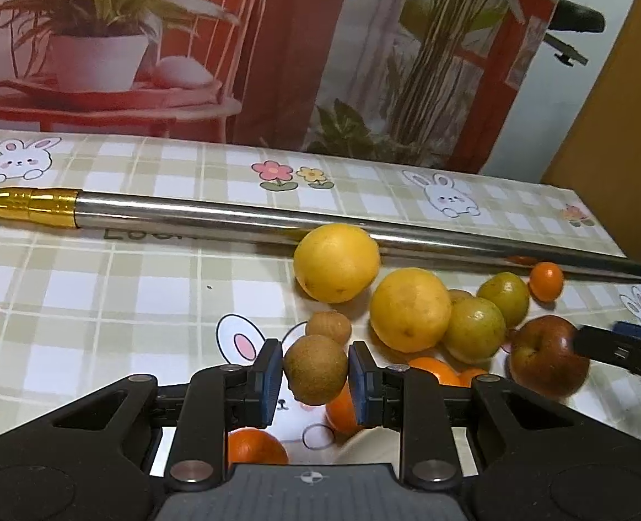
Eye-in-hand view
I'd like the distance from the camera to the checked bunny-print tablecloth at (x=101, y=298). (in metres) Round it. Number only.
0.24
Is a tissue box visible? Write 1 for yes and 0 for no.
0
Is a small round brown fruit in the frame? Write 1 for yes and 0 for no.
1
